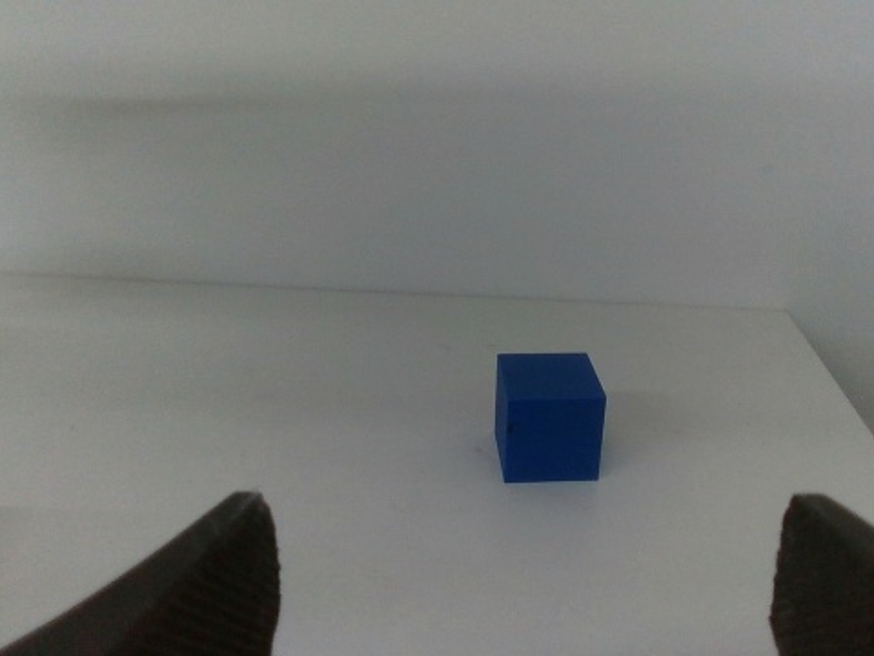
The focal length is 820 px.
Measure the width of the blue cube near (550, 394) from the image. (in inches) Leave out the unit. 2.1
Along the viewing direction, how far away is the blue cube near (550, 394)? (in inches) Leave out the unit. 16.2
